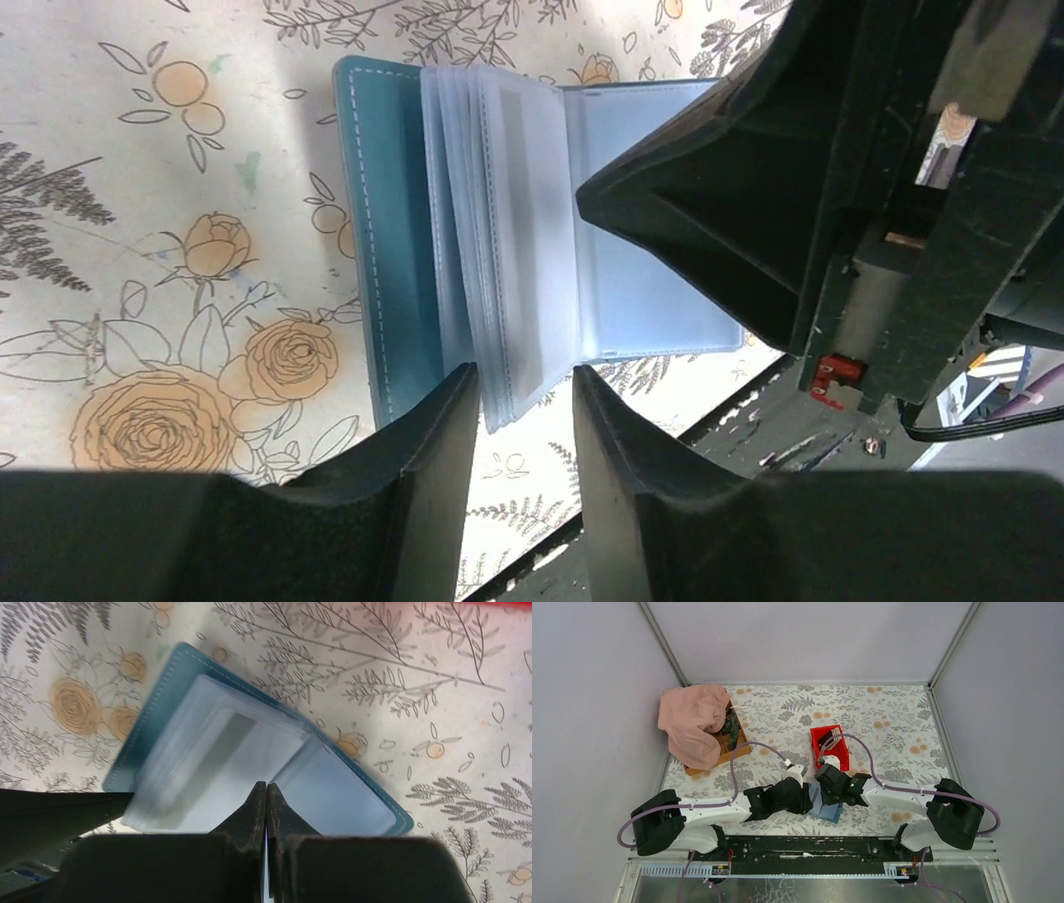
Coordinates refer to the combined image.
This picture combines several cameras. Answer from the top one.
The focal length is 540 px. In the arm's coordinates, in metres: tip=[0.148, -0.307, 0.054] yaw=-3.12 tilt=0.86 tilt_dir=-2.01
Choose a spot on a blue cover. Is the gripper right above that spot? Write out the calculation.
Blue cover: at (390, 251)
Spot straight below the gripper: (520, 371)
Offset right in the image ≈ -0.034 m
Offset up in the image ≈ 0.035 m
Image right, in the arm's axes = (cos(yaw), sin(yaw)) = (cos(-3.12), sin(-3.12)) = (-1.000, -0.022)
Image up, in the arm's axes = (-sin(yaw), cos(yaw)) = (0.022, -1.000)
Move = offset right × image right + offset up × image up = -0.034 × (-1.000, -0.022) + 0.035 × (0.022, -1.000) = (0.035, -0.034) m
Goal = tip + move = (0.148, -0.307) + (0.035, -0.034) = (0.183, -0.341) m
Length of the move = √(0.035² + (-0.034)²) = 0.049 m
Lined up (within 0.02 m)? 0.049 ≥ 0.02, so no
